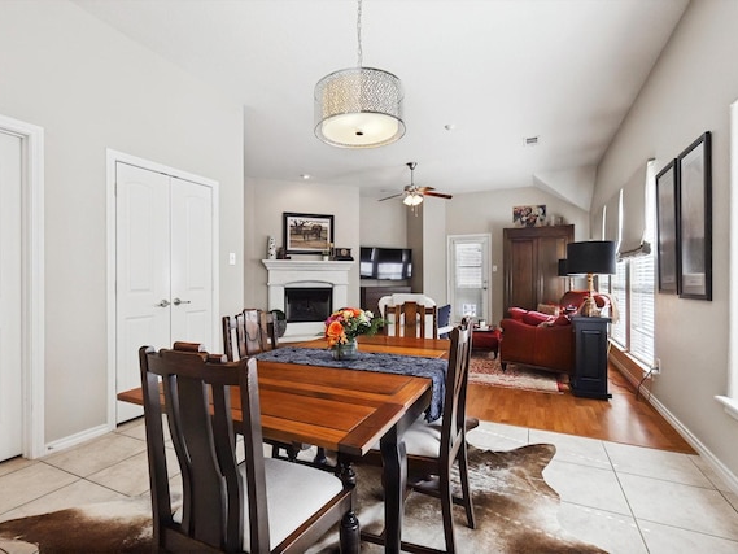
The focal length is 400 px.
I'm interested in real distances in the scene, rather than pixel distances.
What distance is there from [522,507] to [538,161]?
5398mm

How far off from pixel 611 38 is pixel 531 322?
2920mm

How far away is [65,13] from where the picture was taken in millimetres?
2488

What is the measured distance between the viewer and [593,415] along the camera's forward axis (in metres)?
3.23

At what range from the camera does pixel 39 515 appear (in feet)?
5.85

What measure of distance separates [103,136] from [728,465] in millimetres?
4294

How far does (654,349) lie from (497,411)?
1.51 m

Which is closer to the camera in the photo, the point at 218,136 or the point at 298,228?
the point at 218,136

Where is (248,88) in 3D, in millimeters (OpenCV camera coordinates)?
(-1149, -1785, 3730)

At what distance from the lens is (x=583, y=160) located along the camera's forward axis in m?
6.08

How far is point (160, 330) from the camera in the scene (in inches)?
124

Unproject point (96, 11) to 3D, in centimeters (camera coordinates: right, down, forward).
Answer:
(-182, -178, 260)

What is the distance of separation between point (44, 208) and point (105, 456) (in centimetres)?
157

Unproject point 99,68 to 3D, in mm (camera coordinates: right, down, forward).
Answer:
(-1872, -1447, 2695)

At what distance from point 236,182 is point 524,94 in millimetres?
2934

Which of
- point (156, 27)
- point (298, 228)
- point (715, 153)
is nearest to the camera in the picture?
point (715, 153)

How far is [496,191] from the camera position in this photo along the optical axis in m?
7.94

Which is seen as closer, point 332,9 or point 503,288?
point 332,9

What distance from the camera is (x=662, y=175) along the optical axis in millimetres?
3164

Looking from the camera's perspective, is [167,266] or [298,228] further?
[298,228]

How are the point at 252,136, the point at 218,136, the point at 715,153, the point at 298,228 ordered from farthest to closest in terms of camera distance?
the point at 298,228, the point at 252,136, the point at 218,136, the point at 715,153

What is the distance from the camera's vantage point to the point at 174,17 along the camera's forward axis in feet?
8.79

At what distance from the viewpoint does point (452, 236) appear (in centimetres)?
823
